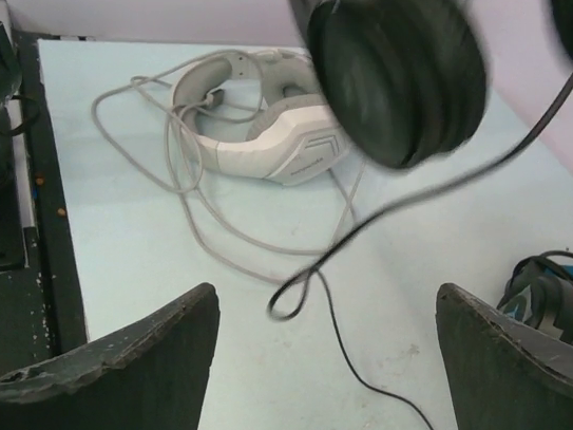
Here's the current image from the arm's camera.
For an arm entering from the right edge of the camera's view, which of the white headphones seen at 294,146 or the small all-black on-ear headphones seen at 387,33 is first in line?

the small all-black on-ear headphones

If this photo were rotated 90 degrees counterclockwise, would the white headphones seen at 294,146 be below or above the small all-black on-ear headphones seen at 387,33?

below

